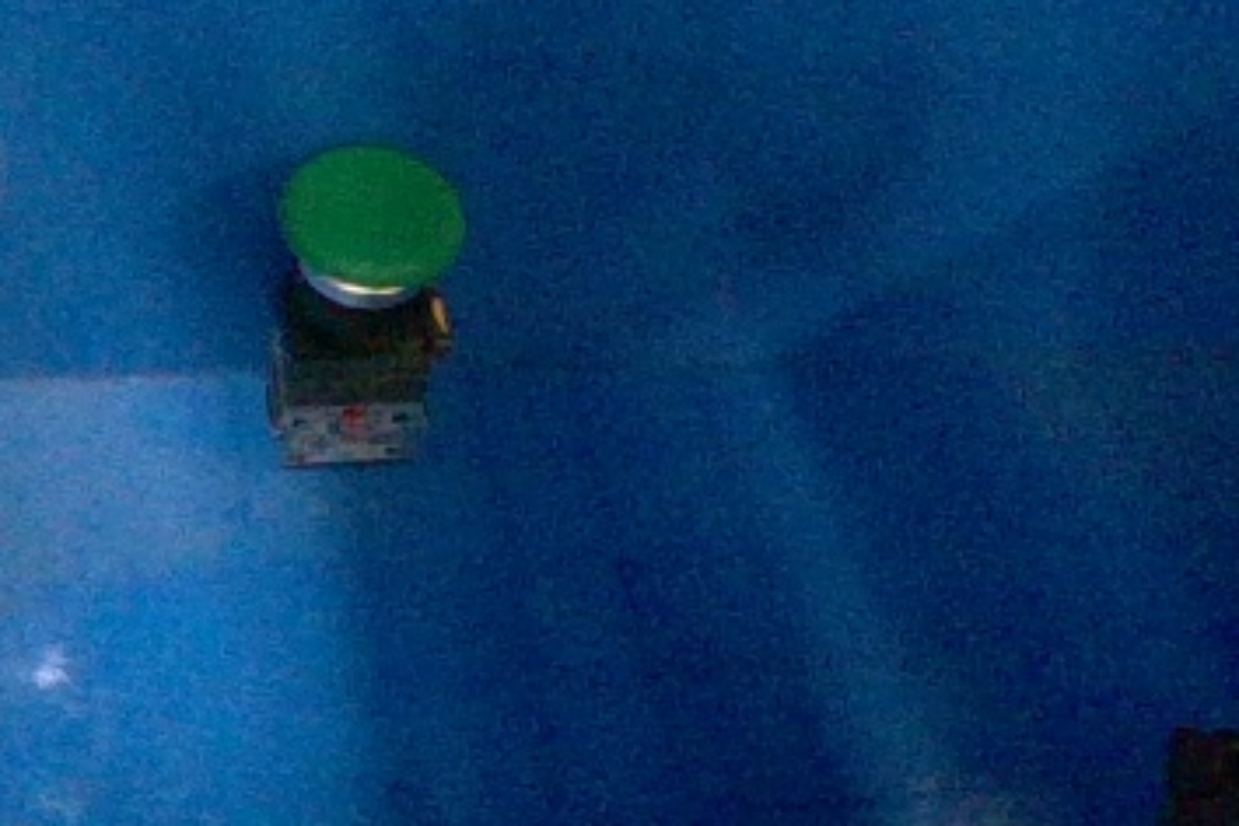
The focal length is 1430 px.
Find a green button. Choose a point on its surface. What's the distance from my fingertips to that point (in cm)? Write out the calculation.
Where the fingertips would meet: pixel (581, 792), depth ≈ 10.0 cm
Green button: pixel (369, 215), depth ≈ 28.6 cm
Forward = object depth - fingertip depth = 28.6 - 10.0 = 18.6 cm
Right of the fingertips ≈ -2.6 cm
Down from the fingertips ≈ -7.4 cm
Total distance = sqrt(forward^2 + right^2 + down^2) = sqrt(18.6^2 + (-2.6)^2 + (-7.4)^2) = 20.2 cm
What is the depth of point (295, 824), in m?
0.290
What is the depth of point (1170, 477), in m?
0.378
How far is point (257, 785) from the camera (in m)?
0.293
